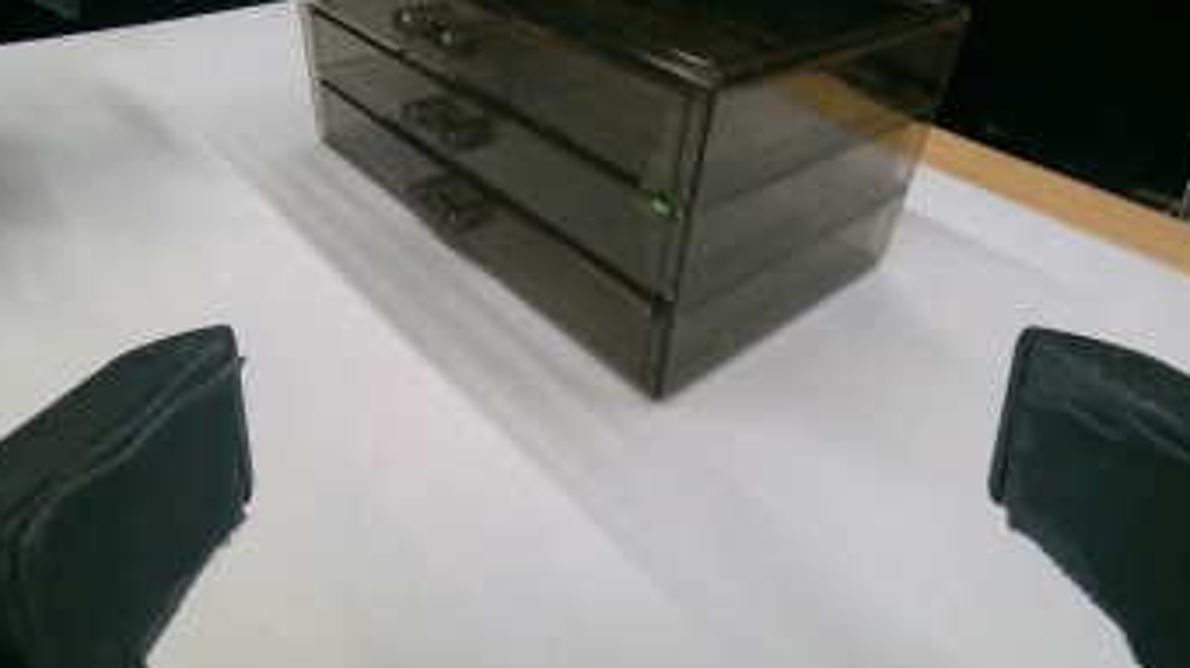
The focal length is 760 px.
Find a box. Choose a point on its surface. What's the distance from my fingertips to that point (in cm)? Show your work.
Where the fingertips would meet: pixel (611, 358), depth ≈ 11.2 cm
Box: pixel (631, 96), depth ≈ 20.2 cm
Forward = object depth - fingertip depth = 20.2 - 11.2 = 9.0 cm
Right of the fingertips ≈ 1.3 cm
Down from the fingertips ≈ -6.3 cm
Straight-line distance = √(forward² + right² + down²) = √(9.0² + 1.3² + (-6.3)²) = 11.1 cm
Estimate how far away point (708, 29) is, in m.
0.322
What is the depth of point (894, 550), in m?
0.202
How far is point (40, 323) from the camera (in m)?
0.260
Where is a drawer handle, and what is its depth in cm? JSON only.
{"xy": [463, 131], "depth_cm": 26.8}
